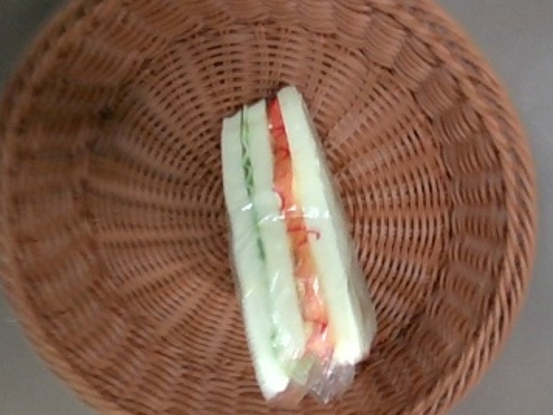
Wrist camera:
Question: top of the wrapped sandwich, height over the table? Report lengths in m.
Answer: 0.110 meters.

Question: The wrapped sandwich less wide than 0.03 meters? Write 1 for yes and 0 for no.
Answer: 0

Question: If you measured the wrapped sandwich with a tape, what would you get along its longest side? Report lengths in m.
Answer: 0.158 meters.

